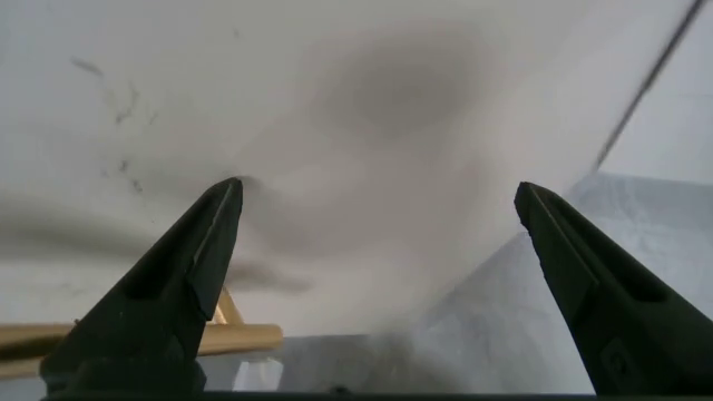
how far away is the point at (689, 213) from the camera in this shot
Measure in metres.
approx. 0.590 metres

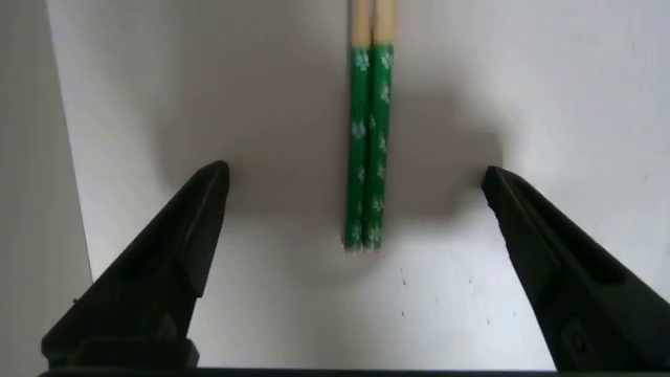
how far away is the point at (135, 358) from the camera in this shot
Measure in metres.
approx. 0.057 metres

